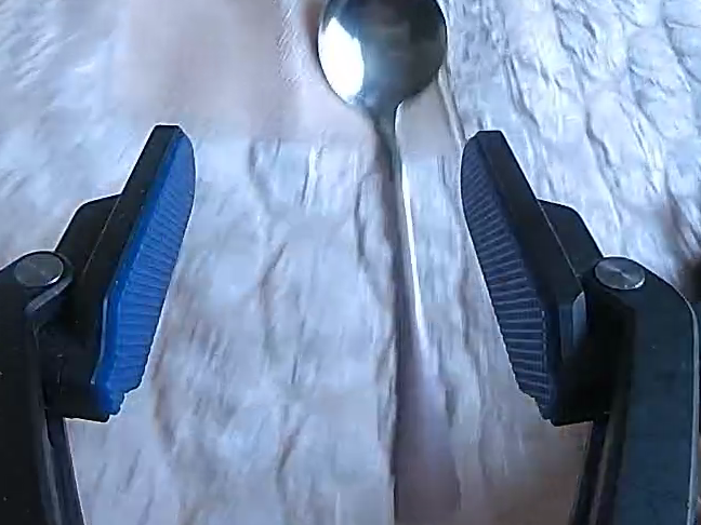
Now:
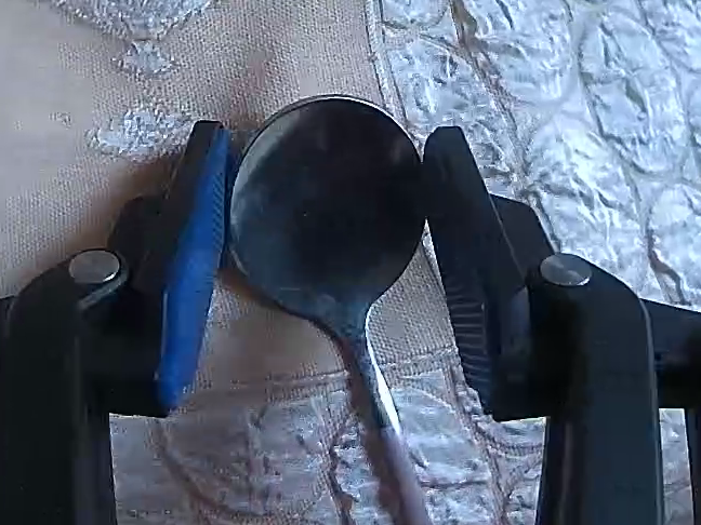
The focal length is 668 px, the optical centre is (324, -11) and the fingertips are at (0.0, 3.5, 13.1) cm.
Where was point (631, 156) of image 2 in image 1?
[581, 62]
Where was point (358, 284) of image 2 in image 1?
[392, 85]
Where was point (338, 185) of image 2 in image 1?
[390, 13]
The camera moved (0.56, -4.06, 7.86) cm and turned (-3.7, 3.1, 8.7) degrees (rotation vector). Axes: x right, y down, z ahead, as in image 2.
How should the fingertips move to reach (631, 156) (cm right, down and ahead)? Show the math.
Same point in image 1: (581, 62)
Lens distortion: too large to triangulate
Estimated depth ≈ 14.1 cm
Right of the camera ≈ 7.2 cm
Down from the camera ≈ 3.9 cm
Offset = (right, down, depth) - fingertips = (7.2, 3.9, 14.1) - (0.0, 3.5, 13.1) = (7.2, 0.4, 1.0) cm
Is that point where the fingertips would close? no
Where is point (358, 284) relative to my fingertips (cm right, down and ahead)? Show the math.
Same point in image 1: (392, 85)
Lens distortion: too large to triangulate
Estimated depth ≈ 11.0 cm
Right of the camera ≈ 0.6 cm
Down from the camera ≈ 5.2 cm
Offset = (right, down, depth) - fingertips = (0.6, 5.2, 11.0) - (0.0, 3.5, 13.1) = (0.6, 1.7, -2.1) cm
Is that point where the fingertips would close? maybe
